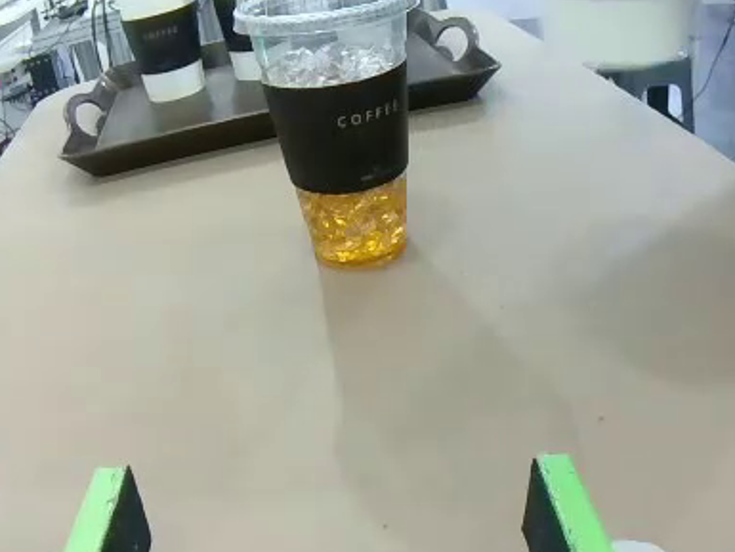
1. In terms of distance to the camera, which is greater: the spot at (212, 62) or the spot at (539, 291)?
spot at (212, 62)
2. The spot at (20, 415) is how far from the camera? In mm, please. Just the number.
317
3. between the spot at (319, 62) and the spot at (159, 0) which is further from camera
spot at (159, 0)
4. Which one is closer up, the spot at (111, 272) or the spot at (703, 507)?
spot at (703, 507)
